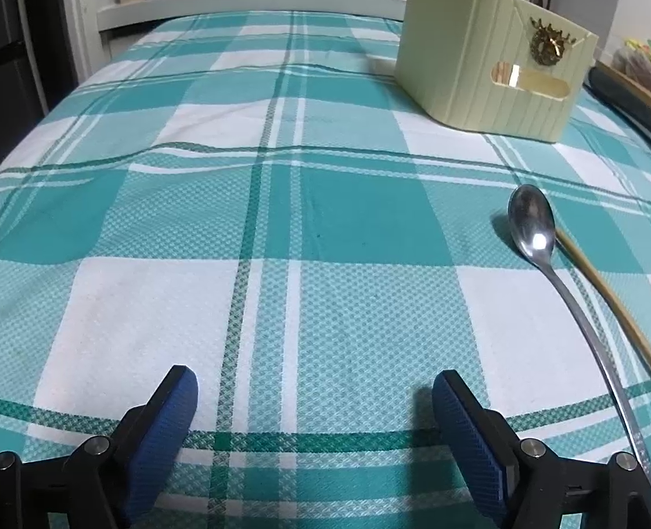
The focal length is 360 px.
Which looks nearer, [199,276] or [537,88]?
[199,276]

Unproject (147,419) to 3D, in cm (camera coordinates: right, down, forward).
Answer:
(-4.6, 4.0, 7.9)

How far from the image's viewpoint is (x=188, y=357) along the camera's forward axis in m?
0.122

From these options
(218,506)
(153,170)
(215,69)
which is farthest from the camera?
(215,69)

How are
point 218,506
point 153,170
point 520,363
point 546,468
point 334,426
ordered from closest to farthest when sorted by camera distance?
1. point 546,468
2. point 218,506
3. point 334,426
4. point 520,363
5. point 153,170

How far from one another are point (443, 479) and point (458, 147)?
228 millimetres

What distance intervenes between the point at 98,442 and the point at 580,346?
194 mm

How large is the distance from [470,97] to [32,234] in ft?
1.044

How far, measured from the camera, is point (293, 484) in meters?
0.096

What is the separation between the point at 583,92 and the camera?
53.0 cm

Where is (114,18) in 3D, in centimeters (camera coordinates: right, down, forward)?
(-42.2, -51.1, 50.7)

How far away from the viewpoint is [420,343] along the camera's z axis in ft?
0.444

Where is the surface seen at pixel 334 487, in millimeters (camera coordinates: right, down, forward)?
(3, 69, 96)

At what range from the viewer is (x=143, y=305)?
0.134 meters

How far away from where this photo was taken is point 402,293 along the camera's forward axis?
5.95 inches

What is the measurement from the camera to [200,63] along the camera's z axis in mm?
343

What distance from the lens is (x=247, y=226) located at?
0.170 m

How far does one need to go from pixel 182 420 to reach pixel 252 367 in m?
0.034

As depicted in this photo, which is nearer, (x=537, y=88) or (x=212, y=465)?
(x=212, y=465)

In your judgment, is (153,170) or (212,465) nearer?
(212,465)

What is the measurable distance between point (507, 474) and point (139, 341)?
130 mm

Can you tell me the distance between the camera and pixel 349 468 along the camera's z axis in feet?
0.332

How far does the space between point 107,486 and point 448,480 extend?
0.102 metres
